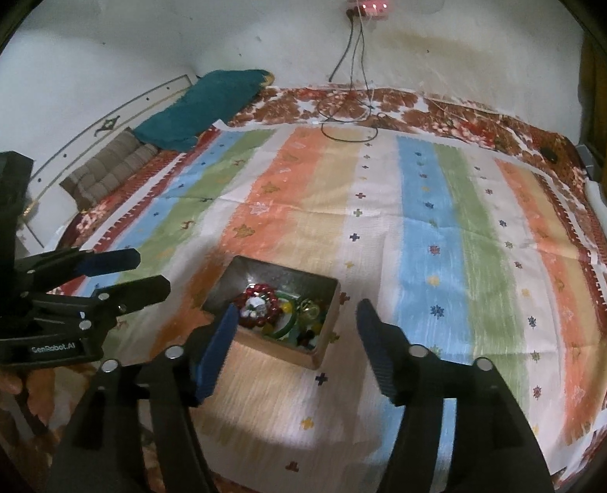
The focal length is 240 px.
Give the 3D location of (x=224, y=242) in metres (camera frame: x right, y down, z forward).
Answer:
(-0.136, -0.007, 0.398)

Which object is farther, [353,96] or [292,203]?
[353,96]

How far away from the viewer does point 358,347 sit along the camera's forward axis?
0.869 ft

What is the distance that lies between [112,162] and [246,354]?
0.840 metres

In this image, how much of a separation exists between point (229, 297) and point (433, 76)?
107.2 cm

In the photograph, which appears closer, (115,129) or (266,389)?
(266,389)

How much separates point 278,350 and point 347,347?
0.283 feet

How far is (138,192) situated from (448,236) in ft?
2.574

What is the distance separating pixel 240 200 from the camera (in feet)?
1.560

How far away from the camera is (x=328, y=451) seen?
0.578ft

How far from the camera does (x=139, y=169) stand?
0.676m

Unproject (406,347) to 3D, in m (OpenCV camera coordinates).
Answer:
(0.039, 0.038, 0.078)

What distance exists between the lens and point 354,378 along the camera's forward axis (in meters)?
0.237

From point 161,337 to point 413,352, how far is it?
0.327m

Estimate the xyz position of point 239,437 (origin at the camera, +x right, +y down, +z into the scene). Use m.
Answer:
(-0.068, 0.206, 0.190)

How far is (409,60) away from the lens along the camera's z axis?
0.680 meters

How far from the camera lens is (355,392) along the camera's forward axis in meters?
0.225

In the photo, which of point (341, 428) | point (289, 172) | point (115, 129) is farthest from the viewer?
point (115, 129)

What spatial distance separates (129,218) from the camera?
0.493m

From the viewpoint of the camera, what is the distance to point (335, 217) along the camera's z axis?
1.383 ft

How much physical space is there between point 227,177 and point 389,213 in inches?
15.16

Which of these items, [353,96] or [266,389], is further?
[353,96]

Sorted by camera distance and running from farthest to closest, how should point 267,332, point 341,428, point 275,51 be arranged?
point 275,51, point 267,332, point 341,428
